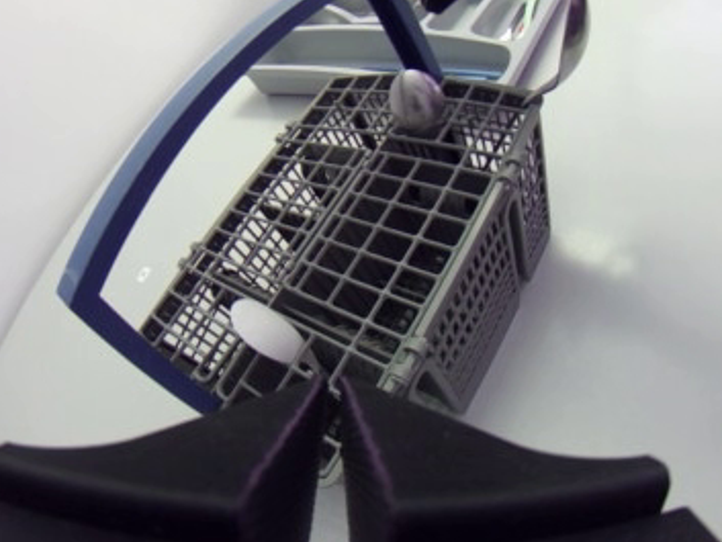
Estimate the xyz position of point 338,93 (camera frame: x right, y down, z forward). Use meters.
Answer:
(-0.014, -0.113, 0.279)

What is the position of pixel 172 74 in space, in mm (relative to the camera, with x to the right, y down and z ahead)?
(-334, -352, 729)

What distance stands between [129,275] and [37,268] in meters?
0.26

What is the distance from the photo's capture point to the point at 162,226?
0.50 metres

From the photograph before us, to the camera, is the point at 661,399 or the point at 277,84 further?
the point at 277,84

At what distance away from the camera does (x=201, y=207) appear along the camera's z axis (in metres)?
0.49

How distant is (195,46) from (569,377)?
0.82 metres

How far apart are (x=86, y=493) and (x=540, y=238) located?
30.0 cm

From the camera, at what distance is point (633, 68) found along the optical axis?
364 mm

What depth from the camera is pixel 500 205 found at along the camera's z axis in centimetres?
21.5

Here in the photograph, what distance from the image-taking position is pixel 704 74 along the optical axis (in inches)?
12.91

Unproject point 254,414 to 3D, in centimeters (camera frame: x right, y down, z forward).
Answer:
(-1.9, 2.6, 7.9)

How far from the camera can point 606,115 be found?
1.141ft

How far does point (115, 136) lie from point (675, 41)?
796mm

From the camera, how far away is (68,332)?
1.543ft

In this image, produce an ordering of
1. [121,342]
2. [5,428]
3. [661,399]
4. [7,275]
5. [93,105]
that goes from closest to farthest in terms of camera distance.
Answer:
[121,342] → [661,399] → [5,428] → [7,275] → [93,105]

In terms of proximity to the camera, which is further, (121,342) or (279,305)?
(279,305)

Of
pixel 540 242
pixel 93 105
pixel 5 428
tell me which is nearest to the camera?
pixel 540 242

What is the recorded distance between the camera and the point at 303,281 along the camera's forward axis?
226 mm

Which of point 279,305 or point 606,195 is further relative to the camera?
point 606,195

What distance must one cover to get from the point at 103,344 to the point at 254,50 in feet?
1.28

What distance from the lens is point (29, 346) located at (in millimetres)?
492

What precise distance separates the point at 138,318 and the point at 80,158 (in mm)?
362
